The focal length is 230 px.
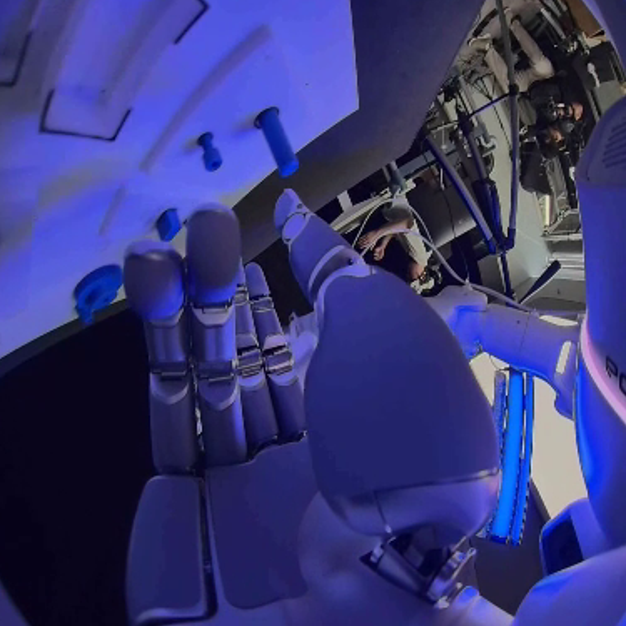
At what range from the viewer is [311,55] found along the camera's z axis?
0.12 meters

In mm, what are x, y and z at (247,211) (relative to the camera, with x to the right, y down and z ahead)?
(-106, -132, 341)

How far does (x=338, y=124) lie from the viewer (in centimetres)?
23.6

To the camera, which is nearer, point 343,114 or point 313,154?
point 343,114

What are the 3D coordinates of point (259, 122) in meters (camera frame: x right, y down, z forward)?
(-0.042, -0.116, 0.145)

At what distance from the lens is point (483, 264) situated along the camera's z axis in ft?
7.97

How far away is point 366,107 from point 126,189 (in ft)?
0.86

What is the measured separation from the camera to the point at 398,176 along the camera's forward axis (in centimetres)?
113.5

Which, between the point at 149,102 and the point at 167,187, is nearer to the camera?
the point at 149,102

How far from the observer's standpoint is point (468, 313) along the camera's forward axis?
1.241 ft

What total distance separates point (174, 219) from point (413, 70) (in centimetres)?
28.6

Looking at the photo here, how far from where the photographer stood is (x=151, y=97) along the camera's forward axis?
7.9 cm

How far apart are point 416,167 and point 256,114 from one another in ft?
4.21

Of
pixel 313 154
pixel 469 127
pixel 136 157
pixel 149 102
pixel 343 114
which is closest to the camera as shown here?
pixel 149 102

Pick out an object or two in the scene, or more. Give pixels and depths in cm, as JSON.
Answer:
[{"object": "upright blue peg", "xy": [277, 141], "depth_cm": 14.2}]

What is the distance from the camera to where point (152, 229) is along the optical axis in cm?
18.3

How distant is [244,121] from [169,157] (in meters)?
0.06

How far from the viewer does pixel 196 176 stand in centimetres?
16.4
